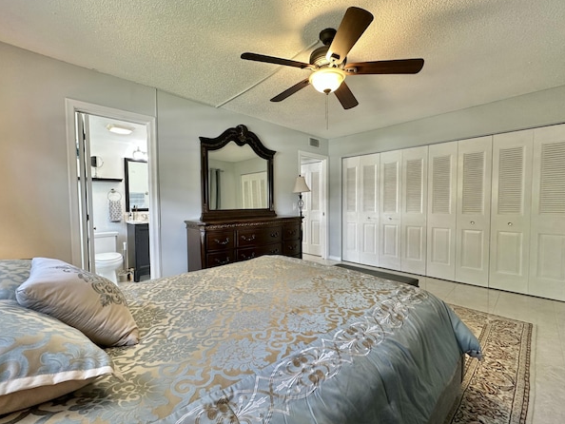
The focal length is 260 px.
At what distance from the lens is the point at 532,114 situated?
3.06 m

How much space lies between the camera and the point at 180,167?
3.17m

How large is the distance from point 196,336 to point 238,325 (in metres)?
0.16

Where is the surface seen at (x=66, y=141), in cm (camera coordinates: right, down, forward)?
(-197, -64, 241)

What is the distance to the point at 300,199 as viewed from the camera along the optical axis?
4.58 m

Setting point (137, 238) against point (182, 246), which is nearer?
point (182, 246)

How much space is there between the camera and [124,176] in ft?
14.2

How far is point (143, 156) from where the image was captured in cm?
445

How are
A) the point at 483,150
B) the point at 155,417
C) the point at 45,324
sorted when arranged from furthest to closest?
1. the point at 483,150
2. the point at 45,324
3. the point at 155,417

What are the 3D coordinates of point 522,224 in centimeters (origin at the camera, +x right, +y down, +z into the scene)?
(297, 16, 318)

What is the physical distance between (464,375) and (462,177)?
279cm

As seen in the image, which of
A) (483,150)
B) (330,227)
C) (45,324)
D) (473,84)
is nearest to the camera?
(45,324)

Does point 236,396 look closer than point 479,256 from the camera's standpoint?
Yes

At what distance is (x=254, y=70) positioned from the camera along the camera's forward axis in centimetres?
254

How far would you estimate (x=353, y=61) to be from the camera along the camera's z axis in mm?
2416

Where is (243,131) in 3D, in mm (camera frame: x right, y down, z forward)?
(-551, -1123, 3678)

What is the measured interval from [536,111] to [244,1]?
3.49m

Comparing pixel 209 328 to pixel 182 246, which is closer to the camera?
pixel 209 328

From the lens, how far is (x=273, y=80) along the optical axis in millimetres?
2747

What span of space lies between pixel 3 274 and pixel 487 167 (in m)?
4.54

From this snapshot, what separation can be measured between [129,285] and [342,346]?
130cm

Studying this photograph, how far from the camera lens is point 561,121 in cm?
289

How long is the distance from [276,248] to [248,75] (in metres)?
2.14
